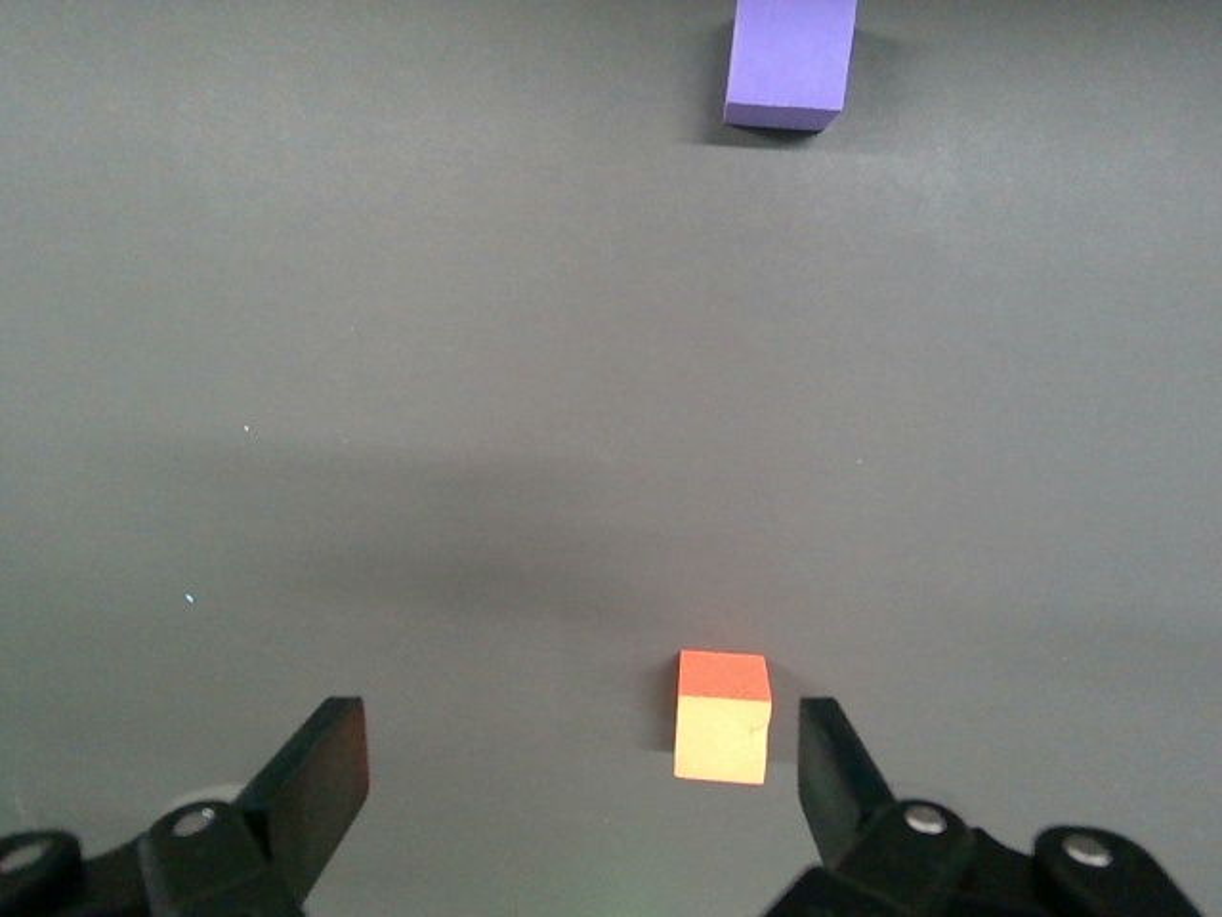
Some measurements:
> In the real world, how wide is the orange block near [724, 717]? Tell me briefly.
Edge to edge, the orange block near [724, 717] spans 5.9 centimeters.
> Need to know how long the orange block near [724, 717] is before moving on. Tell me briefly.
Taking its longest dimension, the orange block near [724, 717] measures about 8.5 centimeters.
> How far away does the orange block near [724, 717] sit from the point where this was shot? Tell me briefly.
From where the picture was taken, the orange block near [724, 717] is about 46.8 centimeters away.
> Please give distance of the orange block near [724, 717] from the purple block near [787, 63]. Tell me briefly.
The orange block near [724, 717] and the purple block near [787, 63] are 37.9 centimeters apart.
